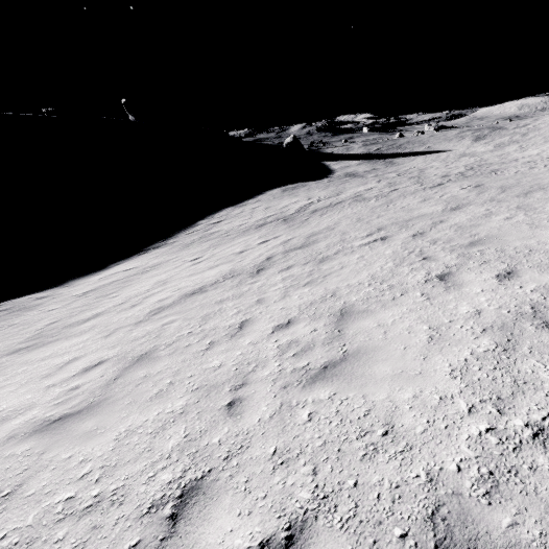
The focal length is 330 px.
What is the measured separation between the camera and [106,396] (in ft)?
18.6

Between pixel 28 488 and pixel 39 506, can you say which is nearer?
pixel 39 506

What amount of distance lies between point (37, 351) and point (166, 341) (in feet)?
15.1

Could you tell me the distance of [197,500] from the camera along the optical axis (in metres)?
3.21

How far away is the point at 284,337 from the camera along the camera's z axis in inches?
240

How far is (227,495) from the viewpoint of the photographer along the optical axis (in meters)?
3.19

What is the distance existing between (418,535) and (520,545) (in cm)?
61

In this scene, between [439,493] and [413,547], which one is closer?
[413,547]

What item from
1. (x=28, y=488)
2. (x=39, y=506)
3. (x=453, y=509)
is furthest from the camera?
(x=28, y=488)

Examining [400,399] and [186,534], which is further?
[400,399]

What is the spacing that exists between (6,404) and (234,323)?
447cm

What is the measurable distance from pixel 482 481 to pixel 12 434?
614 centimetres

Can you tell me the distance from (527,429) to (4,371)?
10.3 meters

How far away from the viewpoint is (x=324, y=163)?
2065 inches

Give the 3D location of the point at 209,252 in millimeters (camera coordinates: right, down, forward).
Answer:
(-3274, -1161, 16726)

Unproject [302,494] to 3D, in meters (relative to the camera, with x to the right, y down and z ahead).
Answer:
(0.24, 1.87, 2.99)

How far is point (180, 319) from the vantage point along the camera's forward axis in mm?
8647

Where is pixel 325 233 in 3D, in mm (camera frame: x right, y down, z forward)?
(2095, -1733, 13737)

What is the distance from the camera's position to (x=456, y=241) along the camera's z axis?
8.66m

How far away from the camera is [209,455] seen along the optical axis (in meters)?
3.73

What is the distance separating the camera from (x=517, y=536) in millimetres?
2276

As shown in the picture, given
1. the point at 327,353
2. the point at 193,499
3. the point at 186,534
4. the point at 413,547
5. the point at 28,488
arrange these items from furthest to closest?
1. the point at 327,353
2. the point at 28,488
3. the point at 193,499
4. the point at 186,534
5. the point at 413,547

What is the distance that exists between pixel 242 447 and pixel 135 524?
1143mm
